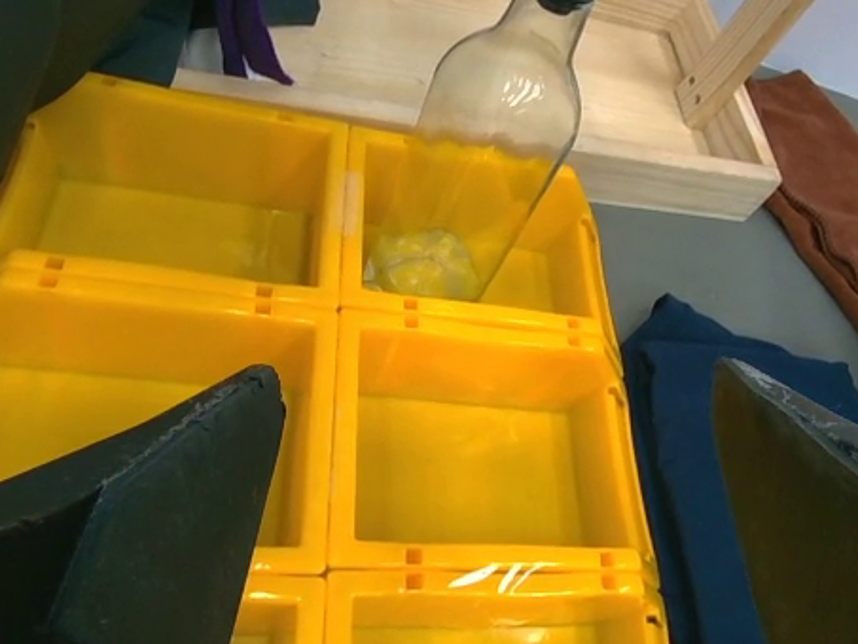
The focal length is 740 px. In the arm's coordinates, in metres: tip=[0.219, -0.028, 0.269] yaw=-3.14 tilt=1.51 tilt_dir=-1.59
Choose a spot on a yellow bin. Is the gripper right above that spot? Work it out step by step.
Yellow bin: pixel (35, 366)
Going straight down, the gripper lands at: (336, 588)
Gap right in the picture ≈ -0.150 m
Gap up in the picture ≈ 0.105 m
Picture right, in the arm's axes = (cos(yaw), sin(yaw)) = (cos(-3.14), sin(-3.14)) = (-1.000, -0.002)
Picture up, in the arm's axes = (-sin(yaw), cos(yaw)) = (0.002, -1.000)
Move = gap right × picture right + gap up × picture up = -0.150 × (-1.000, -0.002) + 0.105 × (0.002, -1.000) = (0.150, -0.105) m
Target = tip + move = (0.219, -0.028) + (0.150, -0.105) = (0.369, -0.133) m
Length of the move = √(0.150² + (-0.105)²) = 0.183 m
Lined up (within 0.02 m)? 0.183 ≥ 0.02, so no
